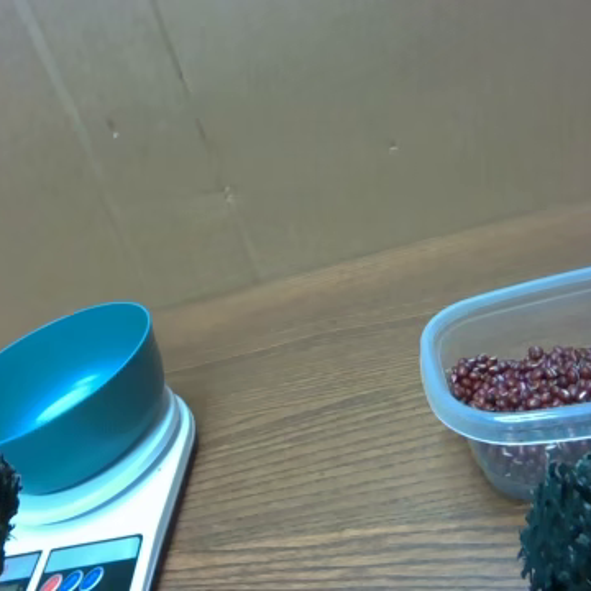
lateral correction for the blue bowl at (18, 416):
left
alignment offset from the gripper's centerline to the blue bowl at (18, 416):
left by 21.7 cm, then down by 20.3 cm
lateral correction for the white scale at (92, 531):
left
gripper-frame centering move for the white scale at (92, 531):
left by 12.1 cm, then down by 20.9 cm
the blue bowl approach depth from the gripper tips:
28.3 cm
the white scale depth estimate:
34.0 cm
